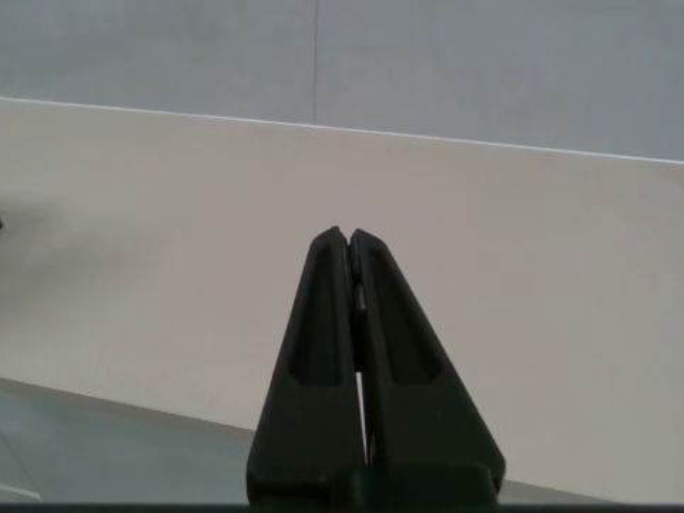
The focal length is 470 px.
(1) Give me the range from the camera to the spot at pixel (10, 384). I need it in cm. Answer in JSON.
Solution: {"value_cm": 34.2}
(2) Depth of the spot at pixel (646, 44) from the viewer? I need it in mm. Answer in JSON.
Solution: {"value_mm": 621}
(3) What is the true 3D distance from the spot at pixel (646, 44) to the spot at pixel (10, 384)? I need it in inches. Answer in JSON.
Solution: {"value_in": 31.6}
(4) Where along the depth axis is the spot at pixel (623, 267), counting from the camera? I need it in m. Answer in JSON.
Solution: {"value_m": 0.483}
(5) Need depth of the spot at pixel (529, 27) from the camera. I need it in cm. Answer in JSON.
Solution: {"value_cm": 63.2}
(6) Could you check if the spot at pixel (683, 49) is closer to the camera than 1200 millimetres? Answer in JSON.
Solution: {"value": true}
